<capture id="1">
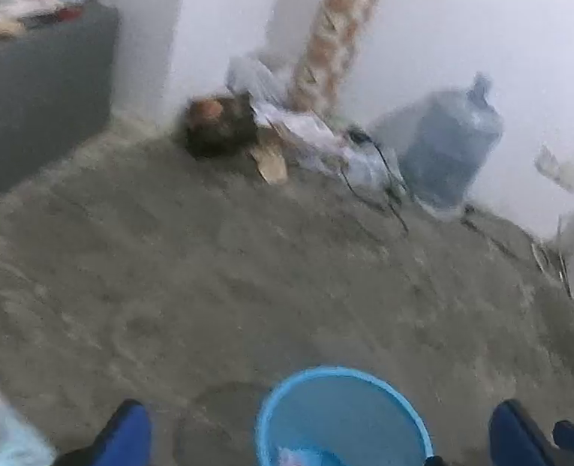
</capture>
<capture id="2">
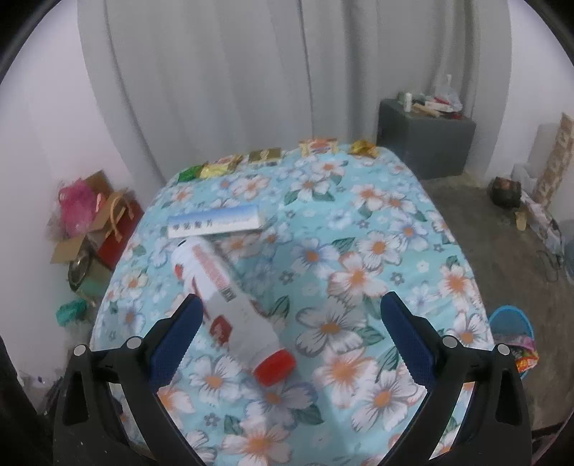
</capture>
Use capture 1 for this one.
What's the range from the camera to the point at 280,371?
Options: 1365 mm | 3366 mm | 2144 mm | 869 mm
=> 869 mm
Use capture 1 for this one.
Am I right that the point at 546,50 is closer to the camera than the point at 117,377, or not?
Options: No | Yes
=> No
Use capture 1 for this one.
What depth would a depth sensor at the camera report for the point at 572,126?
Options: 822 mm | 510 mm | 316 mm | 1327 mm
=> 1327 mm
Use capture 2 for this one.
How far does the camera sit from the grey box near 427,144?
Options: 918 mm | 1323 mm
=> 918 mm
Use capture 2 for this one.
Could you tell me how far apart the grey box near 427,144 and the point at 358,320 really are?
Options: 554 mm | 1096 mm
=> 1096 mm
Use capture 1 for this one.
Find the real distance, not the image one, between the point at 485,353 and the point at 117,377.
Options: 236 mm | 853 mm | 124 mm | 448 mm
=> 853 mm
